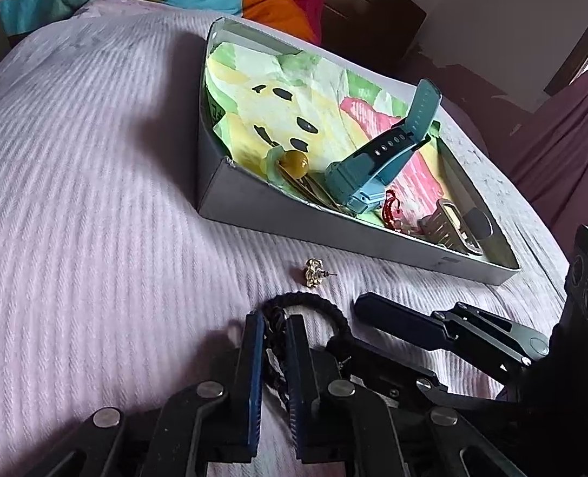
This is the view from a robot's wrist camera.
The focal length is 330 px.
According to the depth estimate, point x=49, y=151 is 0.10 metres from the camera.
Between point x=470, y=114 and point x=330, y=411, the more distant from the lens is point x=470, y=114.
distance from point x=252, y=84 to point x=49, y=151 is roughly 0.21 metres
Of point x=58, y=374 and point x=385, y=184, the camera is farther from point x=385, y=184.
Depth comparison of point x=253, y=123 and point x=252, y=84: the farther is point x=252, y=84.
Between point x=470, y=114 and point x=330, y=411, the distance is 1.51 metres.
